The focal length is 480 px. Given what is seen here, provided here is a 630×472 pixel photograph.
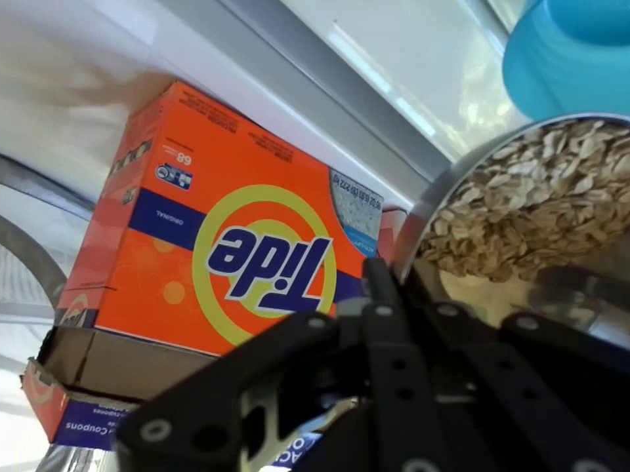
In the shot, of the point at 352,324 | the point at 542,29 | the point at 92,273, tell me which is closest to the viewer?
the point at 352,324

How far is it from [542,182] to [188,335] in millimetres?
245

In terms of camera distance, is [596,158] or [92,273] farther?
[92,273]

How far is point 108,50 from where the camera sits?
33.2 cm

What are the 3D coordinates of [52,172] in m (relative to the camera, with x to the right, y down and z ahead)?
(-0.319, -0.078, 0.575)

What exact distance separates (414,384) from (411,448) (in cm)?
2.0

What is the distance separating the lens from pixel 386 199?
468mm

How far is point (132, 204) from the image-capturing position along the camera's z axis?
0.318 m

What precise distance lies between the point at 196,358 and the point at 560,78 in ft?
0.912

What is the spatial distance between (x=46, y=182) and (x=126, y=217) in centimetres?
34.9

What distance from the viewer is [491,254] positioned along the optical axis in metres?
0.195

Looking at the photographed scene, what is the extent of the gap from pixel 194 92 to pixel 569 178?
0.869 feet

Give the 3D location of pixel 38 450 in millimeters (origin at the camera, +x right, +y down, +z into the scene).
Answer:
(-350, 271, 597)

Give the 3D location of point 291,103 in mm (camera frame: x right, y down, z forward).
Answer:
(-18, -100, 362)

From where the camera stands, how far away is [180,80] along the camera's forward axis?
34.9cm

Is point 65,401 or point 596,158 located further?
point 65,401

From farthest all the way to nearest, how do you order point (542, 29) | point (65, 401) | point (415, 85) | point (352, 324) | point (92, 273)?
1. point (92, 273)
2. point (415, 85)
3. point (65, 401)
4. point (542, 29)
5. point (352, 324)

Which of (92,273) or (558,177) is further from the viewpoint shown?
(92,273)

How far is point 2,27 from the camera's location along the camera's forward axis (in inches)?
12.95

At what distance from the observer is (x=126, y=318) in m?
0.306

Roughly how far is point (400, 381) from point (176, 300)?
26.2 centimetres

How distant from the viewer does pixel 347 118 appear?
408 mm

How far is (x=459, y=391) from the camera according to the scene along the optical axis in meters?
0.104
